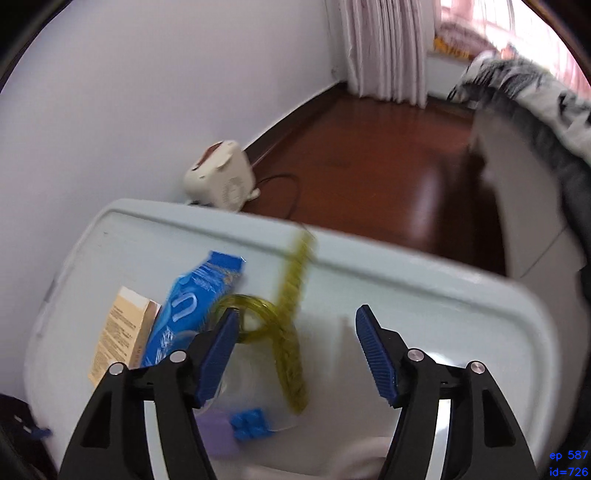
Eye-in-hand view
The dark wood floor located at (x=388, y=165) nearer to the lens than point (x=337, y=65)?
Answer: yes
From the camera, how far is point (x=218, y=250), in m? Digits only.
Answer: 0.199
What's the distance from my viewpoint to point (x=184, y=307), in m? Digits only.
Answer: 0.143
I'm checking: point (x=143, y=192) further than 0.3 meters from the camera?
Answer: yes
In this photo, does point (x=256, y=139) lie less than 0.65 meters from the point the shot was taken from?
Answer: no
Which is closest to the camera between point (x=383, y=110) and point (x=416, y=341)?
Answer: point (x=416, y=341)
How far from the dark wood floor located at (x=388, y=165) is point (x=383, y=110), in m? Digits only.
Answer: 0.677
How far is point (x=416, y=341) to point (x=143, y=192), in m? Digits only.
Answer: 0.709
